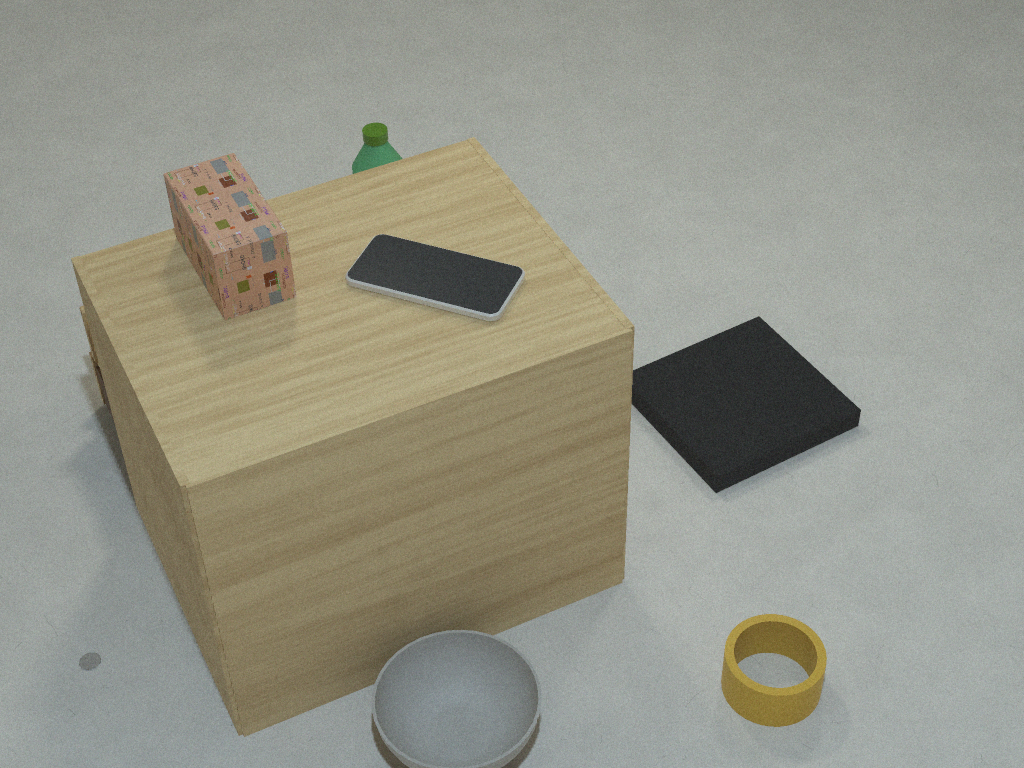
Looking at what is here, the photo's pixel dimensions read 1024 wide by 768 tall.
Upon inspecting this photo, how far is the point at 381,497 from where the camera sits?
54.19 inches

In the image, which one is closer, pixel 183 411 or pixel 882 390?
pixel 183 411

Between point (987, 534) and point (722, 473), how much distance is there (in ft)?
0.900

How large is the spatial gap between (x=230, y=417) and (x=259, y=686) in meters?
0.280

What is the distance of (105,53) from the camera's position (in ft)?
7.743

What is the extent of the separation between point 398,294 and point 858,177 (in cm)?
89.4

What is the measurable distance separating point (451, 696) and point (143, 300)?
0.461 m

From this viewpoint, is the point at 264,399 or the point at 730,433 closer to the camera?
the point at 264,399

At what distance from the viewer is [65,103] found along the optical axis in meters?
2.267

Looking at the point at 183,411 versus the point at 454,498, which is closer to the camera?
the point at 183,411

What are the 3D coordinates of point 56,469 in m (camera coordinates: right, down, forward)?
(-0.490, 0.092, 1.750)

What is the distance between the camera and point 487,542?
1481mm

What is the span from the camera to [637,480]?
1721mm

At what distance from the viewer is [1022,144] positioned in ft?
7.050

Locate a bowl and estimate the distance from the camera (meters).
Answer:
[456,701], 1.514 meters

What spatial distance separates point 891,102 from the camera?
87.66 inches

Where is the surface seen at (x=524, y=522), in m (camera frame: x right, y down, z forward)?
(0.011, 0.127, 1.487)

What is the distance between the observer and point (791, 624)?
4.977 feet
